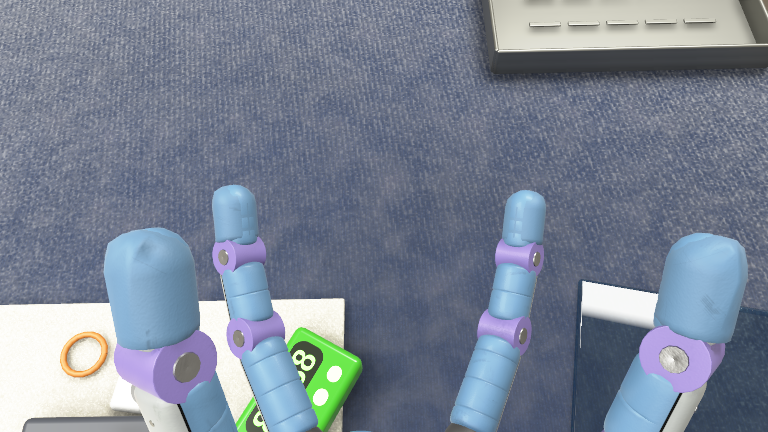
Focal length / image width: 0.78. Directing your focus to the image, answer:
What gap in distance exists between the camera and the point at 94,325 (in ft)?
2.204

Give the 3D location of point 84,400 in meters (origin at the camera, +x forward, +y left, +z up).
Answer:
(0.633, 0.313, -0.193)

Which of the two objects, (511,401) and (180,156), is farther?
(180,156)

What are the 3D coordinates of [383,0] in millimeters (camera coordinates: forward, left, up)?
(915, 1, 326)

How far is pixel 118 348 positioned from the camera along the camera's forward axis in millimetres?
163

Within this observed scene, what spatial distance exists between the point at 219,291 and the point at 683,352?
59.3cm

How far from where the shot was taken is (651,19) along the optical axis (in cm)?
87.3

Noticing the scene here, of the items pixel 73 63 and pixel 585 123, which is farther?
pixel 73 63

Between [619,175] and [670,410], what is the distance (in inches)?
24.81

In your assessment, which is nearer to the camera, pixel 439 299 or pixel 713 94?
pixel 439 299

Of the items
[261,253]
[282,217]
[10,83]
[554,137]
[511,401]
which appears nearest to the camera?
[261,253]

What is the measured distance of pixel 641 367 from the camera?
0.599ft

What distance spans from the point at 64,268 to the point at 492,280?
0.502m

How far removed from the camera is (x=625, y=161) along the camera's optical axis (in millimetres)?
770

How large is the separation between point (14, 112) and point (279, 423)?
744mm

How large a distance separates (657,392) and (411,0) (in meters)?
0.828

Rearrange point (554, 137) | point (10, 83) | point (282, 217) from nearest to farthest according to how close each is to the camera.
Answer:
point (282, 217) < point (554, 137) < point (10, 83)

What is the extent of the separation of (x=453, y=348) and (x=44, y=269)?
19.13 inches

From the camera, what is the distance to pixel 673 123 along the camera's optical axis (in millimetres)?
797

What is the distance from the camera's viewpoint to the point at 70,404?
631 millimetres

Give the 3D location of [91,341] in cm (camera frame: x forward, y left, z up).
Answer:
(66.3, 32.1, -13.8)

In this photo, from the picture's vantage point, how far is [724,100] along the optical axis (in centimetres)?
81.3

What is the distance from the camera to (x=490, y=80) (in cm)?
83.7
